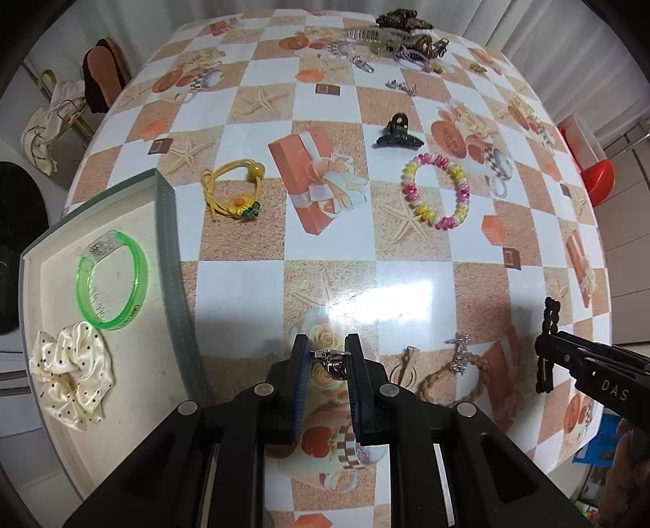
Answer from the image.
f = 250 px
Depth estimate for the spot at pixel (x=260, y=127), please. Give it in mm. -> Estimated at 190 mm.
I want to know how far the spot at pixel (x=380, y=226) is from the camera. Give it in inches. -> I'd say 7.1 in.
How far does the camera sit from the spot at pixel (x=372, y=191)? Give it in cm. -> Looks like 18.6 cm.
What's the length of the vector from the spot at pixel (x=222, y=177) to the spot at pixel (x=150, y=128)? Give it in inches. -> Approximately 5.1 in.
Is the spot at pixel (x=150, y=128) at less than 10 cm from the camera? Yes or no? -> no
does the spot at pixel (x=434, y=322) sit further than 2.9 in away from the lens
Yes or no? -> yes
